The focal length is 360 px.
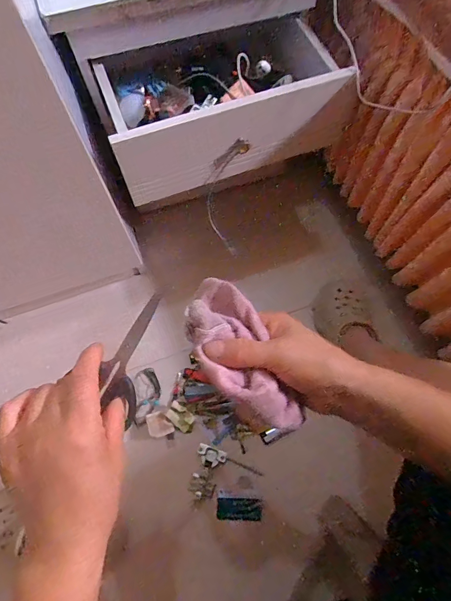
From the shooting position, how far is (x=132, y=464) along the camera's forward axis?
727 millimetres

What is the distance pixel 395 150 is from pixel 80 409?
694mm

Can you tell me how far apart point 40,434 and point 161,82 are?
26.77 inches

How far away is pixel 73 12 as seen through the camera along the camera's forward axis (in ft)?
1.856

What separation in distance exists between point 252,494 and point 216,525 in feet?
0.294

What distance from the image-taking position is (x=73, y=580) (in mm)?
228

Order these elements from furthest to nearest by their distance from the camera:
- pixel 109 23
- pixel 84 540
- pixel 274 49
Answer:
pixel 274 49, pixel 109 23, pixel 84 540

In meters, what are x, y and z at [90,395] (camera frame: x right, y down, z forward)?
(-0.094, 0.067, 0.250)

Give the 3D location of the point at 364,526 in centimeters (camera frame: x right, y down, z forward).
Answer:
(24.0, 39.0, 61.7)

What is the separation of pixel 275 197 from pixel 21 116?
1.953 feet

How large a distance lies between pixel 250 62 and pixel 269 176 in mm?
232

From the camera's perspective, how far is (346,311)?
0.775 m

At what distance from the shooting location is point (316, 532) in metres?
0.650

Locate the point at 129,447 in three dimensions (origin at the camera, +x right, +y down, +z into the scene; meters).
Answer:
(-0.198, 0.302, 0.735)

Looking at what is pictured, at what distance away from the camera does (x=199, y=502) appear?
0.708 m

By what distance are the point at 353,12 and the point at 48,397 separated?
2.621 ft

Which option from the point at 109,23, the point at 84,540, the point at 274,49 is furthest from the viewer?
the point at 274,49

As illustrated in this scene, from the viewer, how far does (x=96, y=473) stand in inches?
9.35

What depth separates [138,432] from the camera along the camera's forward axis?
0.749 meters

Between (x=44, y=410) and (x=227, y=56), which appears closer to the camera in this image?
(x=44, y=410)

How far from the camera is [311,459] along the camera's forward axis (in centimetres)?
67.4

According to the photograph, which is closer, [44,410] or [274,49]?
[44,410]

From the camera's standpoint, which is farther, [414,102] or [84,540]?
[414,102]
